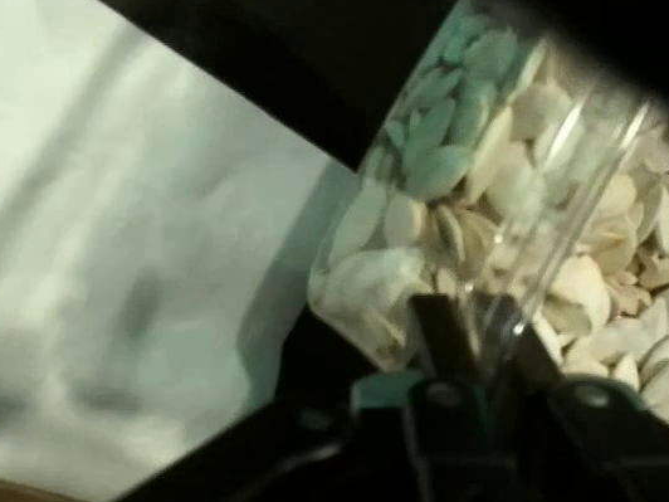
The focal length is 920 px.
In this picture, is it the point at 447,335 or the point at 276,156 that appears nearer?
the point at 447,335

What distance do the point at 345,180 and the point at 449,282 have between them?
0.113 meters

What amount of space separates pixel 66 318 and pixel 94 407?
1.15 inches

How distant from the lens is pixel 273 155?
27.6cm

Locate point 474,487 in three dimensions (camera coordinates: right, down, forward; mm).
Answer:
(15, 25, 99)

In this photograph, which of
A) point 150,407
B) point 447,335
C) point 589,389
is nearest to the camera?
point 589,389

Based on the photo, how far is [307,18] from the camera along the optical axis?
27.1cm

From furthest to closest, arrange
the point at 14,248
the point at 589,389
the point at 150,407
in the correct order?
1. the point at 150,407
2. the point at 14,248
3. the point at 589,389

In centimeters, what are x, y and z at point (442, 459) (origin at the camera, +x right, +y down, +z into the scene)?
(1.2, 2.4, 10.5)

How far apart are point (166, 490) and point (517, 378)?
2.36 inches

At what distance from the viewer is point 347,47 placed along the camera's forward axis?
0.286 meters

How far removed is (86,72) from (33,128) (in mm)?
20

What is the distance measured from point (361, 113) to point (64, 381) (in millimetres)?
125

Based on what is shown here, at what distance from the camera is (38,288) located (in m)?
0.231

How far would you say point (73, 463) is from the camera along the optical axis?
0.251m

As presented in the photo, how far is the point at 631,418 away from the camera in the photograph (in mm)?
124

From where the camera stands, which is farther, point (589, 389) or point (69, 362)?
point (69, 362)

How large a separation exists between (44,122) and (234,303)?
3.36 inches

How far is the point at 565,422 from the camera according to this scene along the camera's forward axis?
0.123m

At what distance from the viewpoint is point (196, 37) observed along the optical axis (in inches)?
9.70

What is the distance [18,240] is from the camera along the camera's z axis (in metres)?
0.224

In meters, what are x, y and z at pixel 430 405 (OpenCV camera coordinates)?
(0.013, 0.021, 0.126)

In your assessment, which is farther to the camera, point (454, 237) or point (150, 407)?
point (150, 407)
